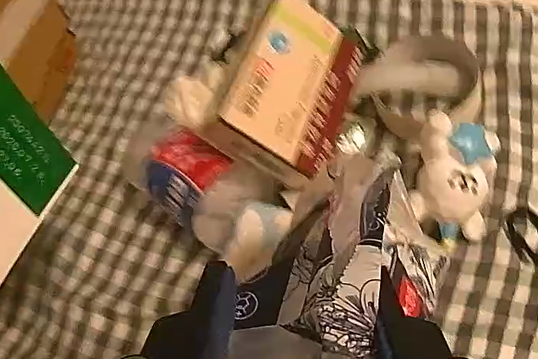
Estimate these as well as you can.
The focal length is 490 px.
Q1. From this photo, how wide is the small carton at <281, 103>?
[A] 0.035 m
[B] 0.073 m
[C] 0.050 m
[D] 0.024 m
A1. B

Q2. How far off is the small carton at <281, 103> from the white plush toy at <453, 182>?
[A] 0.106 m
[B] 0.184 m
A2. A

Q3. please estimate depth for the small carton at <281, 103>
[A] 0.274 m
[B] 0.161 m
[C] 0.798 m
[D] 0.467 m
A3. A

